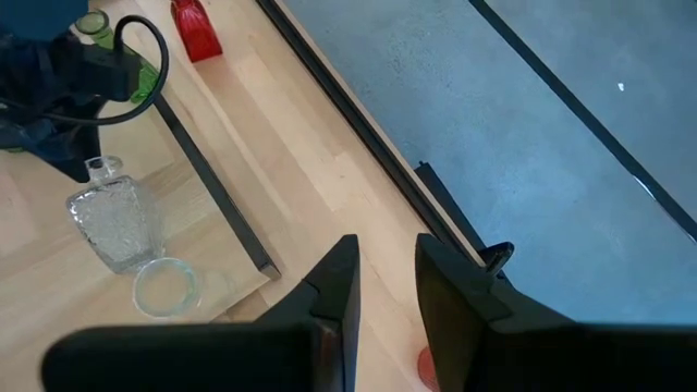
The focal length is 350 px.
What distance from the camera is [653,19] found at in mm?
1846

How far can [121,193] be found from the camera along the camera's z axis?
0.301m

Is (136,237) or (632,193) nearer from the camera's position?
(136,237)

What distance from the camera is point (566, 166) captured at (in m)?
1.546

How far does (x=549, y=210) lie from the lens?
4.840 feet

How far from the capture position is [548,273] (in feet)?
4.580

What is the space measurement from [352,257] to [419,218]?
1.438ft

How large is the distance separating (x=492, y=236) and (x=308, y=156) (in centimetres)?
112.5

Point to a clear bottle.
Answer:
[112,222]

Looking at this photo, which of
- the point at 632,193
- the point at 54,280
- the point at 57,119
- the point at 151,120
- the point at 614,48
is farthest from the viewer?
the point at 614,48

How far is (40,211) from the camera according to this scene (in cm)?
46.2

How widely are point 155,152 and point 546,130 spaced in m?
1.617

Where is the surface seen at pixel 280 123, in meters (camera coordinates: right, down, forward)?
(-0.100, -0.108, 0.534)

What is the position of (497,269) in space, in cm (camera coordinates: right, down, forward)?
(20.1, 9.9, 46.9)

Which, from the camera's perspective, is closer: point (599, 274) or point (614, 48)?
point (599, 274)

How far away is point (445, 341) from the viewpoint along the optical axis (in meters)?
0.078

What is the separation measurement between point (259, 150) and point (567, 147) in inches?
60.92

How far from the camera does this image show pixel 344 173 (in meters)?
0.521
